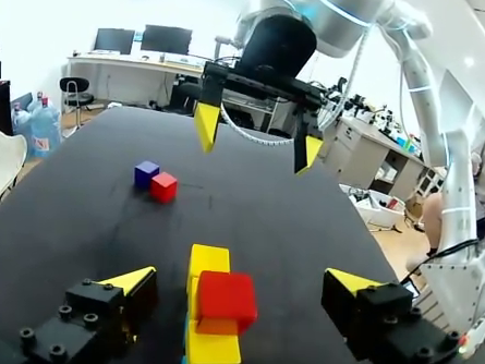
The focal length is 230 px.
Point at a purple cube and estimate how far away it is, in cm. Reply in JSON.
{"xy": [147, 173], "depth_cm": 34.1}
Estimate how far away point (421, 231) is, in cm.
222.7
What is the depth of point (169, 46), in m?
2.399
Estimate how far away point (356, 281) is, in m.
0.084
